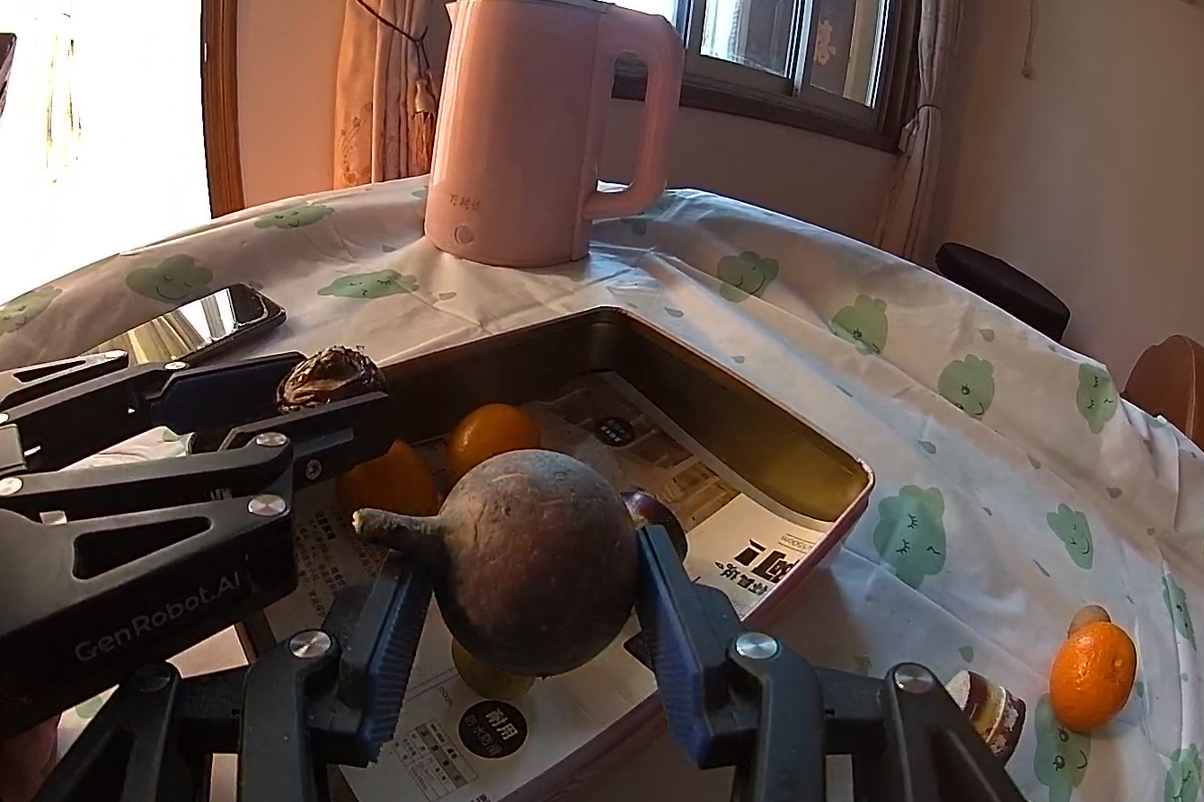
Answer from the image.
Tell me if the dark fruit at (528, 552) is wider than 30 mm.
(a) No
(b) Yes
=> b
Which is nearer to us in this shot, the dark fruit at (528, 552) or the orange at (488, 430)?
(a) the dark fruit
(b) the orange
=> a
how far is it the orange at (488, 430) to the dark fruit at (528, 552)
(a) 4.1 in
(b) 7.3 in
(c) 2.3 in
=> a
